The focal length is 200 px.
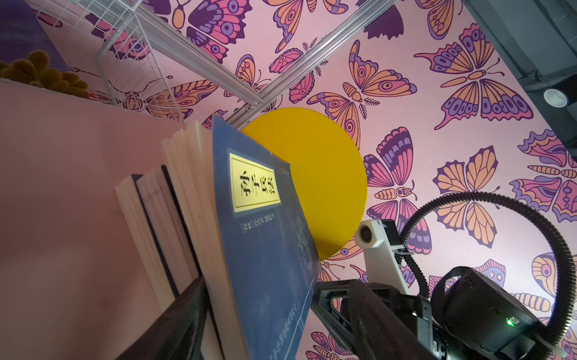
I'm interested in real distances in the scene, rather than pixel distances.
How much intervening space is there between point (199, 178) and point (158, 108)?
1.477 ft

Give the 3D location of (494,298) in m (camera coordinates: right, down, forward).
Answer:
(0.215, 0.115, 0.201)

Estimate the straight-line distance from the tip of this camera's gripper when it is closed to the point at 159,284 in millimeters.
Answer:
61

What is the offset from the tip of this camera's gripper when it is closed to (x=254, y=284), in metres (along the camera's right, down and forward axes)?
(-0.013, 0.001, 0.007)

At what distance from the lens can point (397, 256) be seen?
9.74 inches

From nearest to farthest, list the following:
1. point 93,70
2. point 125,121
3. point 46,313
point 46,313, point 125,121, point 93,70

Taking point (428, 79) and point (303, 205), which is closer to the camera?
point (303, 205)

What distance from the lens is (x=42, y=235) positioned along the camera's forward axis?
0.08 m

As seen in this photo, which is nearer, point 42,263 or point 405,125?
point 42,263

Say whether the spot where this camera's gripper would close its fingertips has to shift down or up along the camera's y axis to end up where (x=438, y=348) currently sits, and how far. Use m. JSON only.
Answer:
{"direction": "down", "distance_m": 0.120}

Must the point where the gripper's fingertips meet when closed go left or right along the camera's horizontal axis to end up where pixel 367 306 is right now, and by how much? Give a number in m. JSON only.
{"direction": "right", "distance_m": 0.037}

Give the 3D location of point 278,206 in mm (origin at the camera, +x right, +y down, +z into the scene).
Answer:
(-1, 24, 174)

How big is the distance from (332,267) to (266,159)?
536 mm

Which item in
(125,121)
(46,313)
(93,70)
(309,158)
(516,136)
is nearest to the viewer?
(46,313)

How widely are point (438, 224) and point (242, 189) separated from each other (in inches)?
23.45

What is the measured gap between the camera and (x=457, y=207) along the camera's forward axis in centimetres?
50.2

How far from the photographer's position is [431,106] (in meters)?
0.51

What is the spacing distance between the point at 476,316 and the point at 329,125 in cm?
24.3

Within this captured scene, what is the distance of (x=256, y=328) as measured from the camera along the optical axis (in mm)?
93

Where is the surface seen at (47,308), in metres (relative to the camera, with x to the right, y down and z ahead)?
(-0.084, 0.045, 0.073)

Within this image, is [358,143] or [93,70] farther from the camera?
[358,143]

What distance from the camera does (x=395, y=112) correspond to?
0.53 meters

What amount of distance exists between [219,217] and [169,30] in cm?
33.0

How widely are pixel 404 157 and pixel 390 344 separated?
55.4 cm

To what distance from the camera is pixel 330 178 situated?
0.25 m

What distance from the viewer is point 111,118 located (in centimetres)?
13.5

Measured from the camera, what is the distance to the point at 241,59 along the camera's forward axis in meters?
0.45
